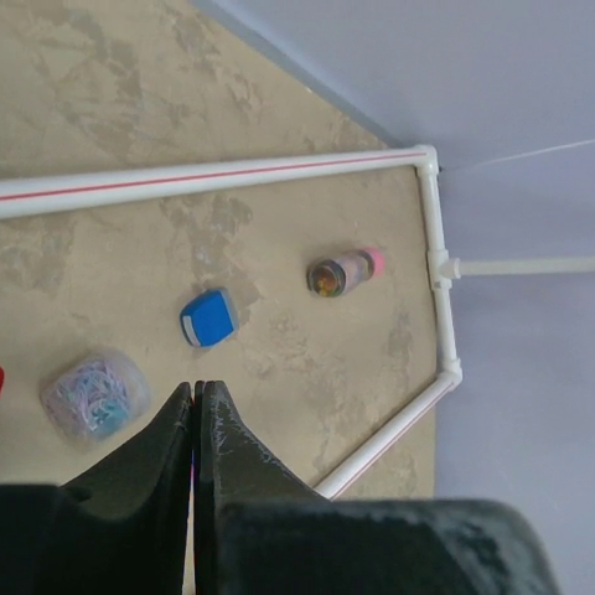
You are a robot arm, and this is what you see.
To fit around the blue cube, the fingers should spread 2 in.
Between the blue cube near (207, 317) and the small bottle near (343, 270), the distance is 8 in.
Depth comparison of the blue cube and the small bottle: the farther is the small bottle.
